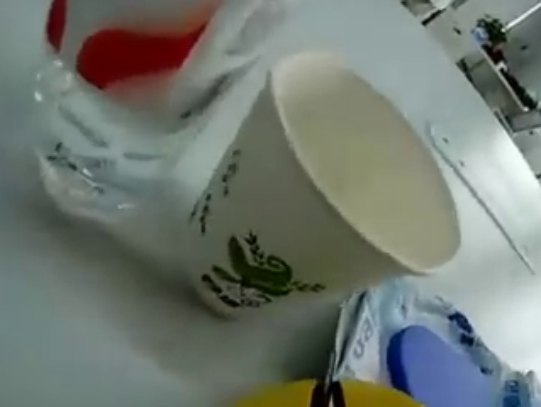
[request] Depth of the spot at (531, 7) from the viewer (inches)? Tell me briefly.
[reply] Approximately 159.9in.
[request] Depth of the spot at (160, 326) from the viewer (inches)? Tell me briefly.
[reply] Approximately 4.6in.
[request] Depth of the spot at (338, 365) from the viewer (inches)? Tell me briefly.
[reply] Approximately 5.0in.
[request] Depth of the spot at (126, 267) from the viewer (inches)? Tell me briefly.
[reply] Approximately 4.8in.
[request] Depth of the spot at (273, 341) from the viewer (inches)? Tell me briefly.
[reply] Approximately 5.5in.
